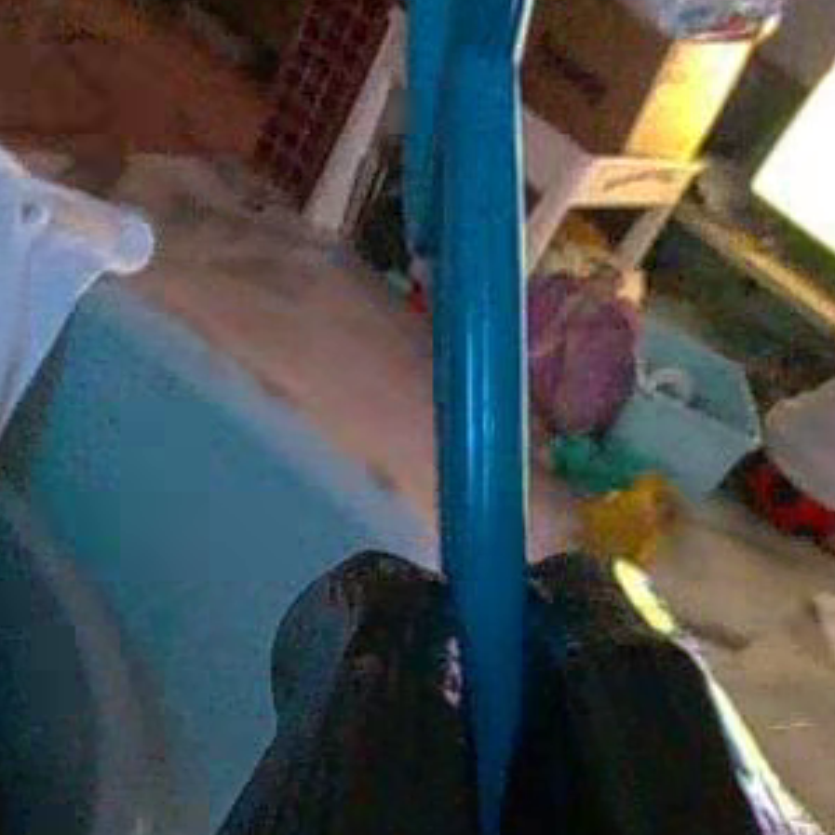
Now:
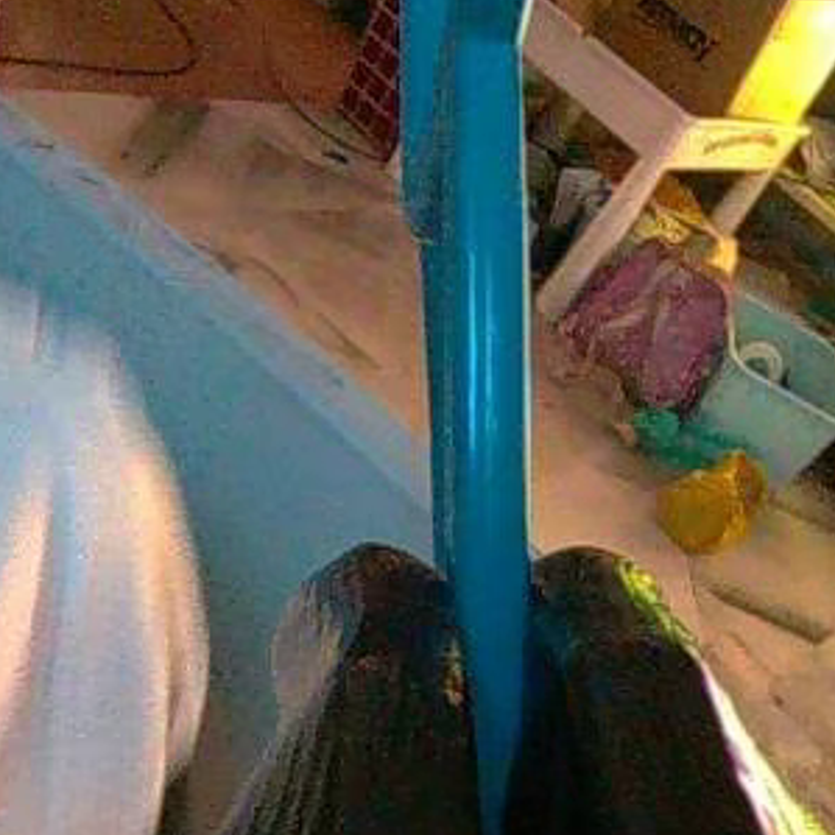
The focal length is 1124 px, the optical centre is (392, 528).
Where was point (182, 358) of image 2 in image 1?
[95, 373]
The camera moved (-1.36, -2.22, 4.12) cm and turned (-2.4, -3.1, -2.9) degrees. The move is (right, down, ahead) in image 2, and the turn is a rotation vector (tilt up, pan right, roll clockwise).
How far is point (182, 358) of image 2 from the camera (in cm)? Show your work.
In image 1: (95, 373)
Lens distortion: small
Corrected for the turn = (95, 373) rotated by (2.4, 3.1, 2.9) degrees = (167, 314)
Disparity in y = 314 - 358 = -44 px
Pixels from centre = 314 - 528 = -214 px
Depth = (focal length * move down - pixels from centre * move ahead) / disparity = (1124 * (-2.22) - (-214) * 4.12) / (-44) = (-2495.28 - (-881.68)) / (-44) = -1613.6 / (-44) = 36.7 cm
